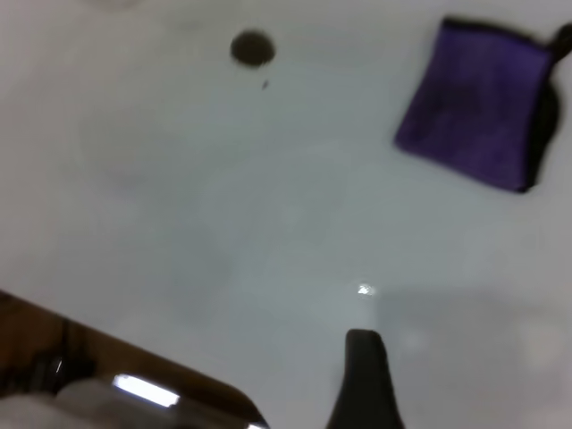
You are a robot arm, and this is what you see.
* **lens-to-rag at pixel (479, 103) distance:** 43.1 cm
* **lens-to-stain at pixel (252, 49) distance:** 47.4 cm
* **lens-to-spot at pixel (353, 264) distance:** 42.8 cm
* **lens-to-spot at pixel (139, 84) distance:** 48.4 cm
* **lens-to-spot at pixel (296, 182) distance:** 44.7 cm
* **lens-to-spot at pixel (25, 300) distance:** 46.5 cm
